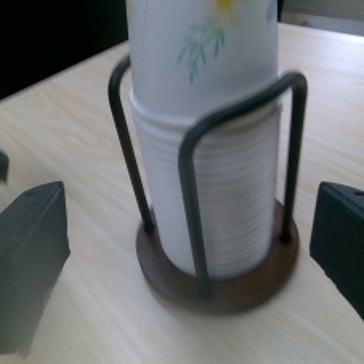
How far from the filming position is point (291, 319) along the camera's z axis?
0.198 m

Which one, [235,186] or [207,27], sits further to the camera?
[235,186]

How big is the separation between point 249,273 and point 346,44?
14.28 inches

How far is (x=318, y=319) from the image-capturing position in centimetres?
19.7

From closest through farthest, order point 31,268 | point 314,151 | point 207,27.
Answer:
point 31,268
point 207,27
point 314,151

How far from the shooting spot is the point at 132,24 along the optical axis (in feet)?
0.450

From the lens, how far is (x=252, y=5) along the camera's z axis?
0.126m

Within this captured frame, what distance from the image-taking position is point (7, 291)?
6.4 cm

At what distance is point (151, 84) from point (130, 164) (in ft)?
0.233

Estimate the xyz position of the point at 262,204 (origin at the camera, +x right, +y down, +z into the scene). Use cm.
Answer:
(4.1, 1.2, 18.3)

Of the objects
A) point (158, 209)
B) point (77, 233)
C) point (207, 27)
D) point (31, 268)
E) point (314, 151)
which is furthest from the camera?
point (314, 151)

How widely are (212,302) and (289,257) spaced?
0.055 meters

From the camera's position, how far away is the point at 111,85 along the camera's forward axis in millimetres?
175

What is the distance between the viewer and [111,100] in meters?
0.179

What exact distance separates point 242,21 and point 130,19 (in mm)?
44

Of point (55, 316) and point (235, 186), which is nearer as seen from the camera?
point (235, 186)

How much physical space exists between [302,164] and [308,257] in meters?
0.092

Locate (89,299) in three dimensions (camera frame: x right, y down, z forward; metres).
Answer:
(-0.060, 0.075, 0.220)

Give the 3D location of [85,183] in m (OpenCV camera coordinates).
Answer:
(-0.086, 0.001, 0.306)

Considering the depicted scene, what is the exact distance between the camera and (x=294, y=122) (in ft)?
0.548

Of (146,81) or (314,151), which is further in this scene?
(314,151)

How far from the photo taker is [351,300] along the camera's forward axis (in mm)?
87

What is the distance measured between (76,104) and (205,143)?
12.44 inches
